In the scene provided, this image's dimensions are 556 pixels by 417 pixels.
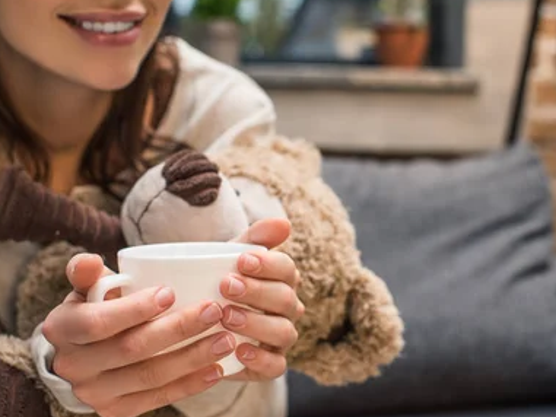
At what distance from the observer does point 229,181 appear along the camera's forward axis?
704 mm

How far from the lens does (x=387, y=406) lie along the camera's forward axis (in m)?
1.21

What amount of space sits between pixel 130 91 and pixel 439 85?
1106 millimetres

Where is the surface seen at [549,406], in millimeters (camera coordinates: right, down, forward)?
(444, 324, 1262)

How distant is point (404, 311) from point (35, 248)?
0.59 m

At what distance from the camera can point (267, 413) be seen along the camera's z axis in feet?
2.83

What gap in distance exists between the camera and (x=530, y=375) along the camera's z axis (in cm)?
122

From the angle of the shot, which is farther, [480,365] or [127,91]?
[480,365]

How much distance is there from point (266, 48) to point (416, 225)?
961 mm

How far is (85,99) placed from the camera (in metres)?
0.85

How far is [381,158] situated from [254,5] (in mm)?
551

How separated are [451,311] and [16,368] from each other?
738 mm

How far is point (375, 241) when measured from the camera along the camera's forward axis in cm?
128

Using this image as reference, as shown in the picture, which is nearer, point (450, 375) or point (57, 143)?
point (57, 143)

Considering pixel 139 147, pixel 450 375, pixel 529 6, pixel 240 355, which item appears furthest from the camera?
pixel 529 6

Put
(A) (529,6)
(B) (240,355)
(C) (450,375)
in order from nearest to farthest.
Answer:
(B) (240,355)
(C) (450,375)
(A) (529,6)

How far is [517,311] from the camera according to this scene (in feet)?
4.06

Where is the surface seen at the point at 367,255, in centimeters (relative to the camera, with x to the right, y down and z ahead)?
(14, 7, 122)

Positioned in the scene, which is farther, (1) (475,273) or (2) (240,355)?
(1) (475,273)

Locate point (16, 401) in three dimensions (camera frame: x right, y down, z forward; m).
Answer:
(-0.21, 0.15, 0.64)

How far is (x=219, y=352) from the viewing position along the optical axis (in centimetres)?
58

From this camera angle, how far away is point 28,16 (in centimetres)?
75

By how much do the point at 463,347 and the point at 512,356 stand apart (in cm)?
8
